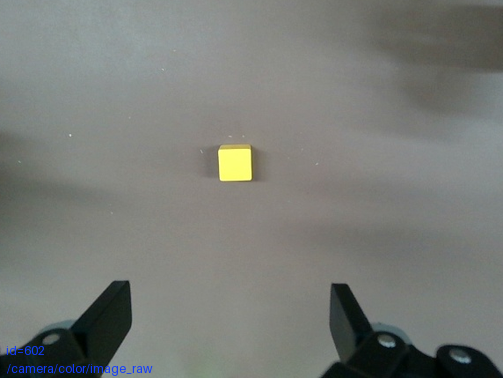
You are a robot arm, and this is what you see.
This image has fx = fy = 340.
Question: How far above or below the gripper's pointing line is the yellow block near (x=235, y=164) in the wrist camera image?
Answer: up: 24 mm

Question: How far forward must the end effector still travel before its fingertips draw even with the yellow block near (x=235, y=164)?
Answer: 360 mm

